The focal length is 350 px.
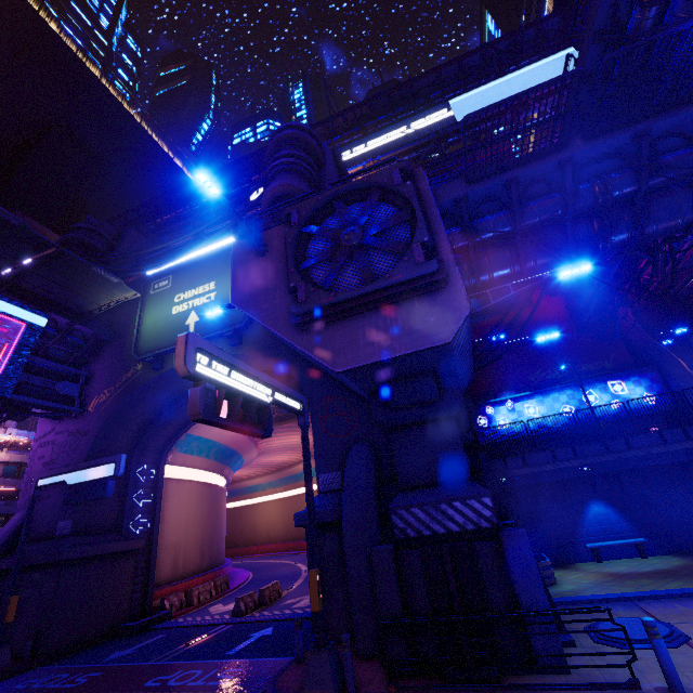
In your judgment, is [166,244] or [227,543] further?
[227,543]

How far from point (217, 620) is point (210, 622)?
1.02ft

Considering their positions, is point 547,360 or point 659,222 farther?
point 547,360

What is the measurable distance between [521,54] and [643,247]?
31837 millimetres

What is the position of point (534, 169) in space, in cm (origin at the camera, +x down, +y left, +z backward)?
(-531, -563, -1039)

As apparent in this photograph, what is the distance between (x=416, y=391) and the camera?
11.0 metres

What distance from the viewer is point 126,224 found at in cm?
4912

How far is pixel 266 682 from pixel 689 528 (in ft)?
61.9

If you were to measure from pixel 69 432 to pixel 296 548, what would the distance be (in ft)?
132

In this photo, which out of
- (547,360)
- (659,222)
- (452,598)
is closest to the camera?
(452,598)

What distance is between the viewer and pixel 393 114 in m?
38.5

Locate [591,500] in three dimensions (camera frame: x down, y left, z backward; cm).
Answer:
(771, -1225, -1731)

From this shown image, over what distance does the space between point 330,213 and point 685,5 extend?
13.7 m

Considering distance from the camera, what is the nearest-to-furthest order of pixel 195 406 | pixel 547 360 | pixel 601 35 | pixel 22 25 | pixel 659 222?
1. pixel 195 406
2. pixel 659 222
3. pixel 601 35
4. pixel 547 360
5. pixel 22 25

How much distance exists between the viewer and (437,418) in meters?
11.0

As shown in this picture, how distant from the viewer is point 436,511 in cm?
984

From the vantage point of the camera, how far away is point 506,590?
8.29 meters

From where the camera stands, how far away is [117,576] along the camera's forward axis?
1797 cm

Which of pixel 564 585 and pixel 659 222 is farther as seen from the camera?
pixel 564 585

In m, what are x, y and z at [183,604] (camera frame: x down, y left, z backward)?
(15.21, 9.60, -20.41)

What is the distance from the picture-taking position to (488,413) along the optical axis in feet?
86.3

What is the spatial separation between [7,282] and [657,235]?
2650cm

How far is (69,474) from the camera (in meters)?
15.5
